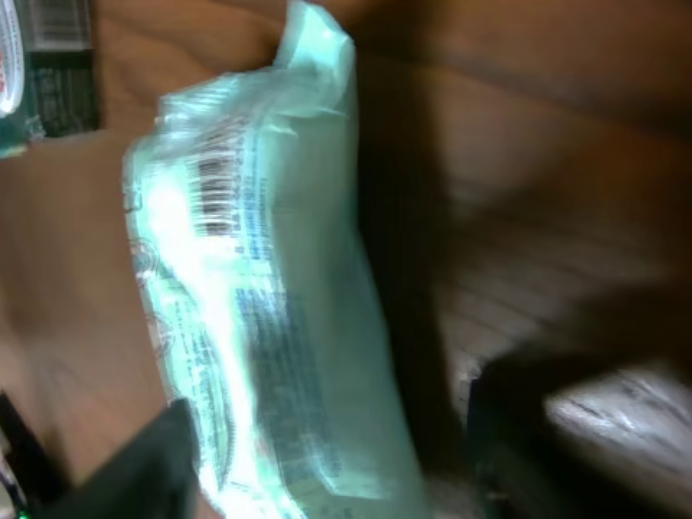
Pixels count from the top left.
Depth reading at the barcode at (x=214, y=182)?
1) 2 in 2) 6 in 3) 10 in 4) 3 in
4
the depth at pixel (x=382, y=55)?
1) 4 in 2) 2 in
1
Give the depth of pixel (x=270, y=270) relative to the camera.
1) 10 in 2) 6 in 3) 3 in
3
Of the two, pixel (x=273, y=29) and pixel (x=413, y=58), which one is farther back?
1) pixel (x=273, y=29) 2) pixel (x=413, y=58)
1
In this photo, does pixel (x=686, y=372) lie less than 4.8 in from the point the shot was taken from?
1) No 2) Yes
2
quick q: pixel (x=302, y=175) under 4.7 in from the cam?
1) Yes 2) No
1
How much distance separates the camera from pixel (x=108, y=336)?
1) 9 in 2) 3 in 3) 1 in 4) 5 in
1
